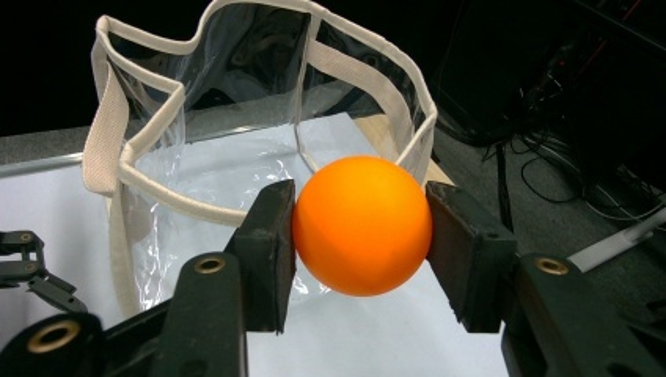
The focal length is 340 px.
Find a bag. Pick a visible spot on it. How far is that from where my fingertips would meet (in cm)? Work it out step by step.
Where the fingertips would meet: pixel (359, 207), depth ≈ 11.2 cm
Bag: pixel (241, 106), depth ≈ 40.5 cm
Ahead = object depth - fingertip depth = 40.5 - 11.2 = 29.3 cm
Right of the fingertips ≈ -11.7 cm
Down from the fingertips ≈ -10.4 cm
Distance = √(ahead² + right² + down²) = √(29.3² + (-11.7)² + (-10.4)²) = 33.2 cm
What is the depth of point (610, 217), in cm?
142.6
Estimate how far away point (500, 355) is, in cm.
34.4
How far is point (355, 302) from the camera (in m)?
0.35
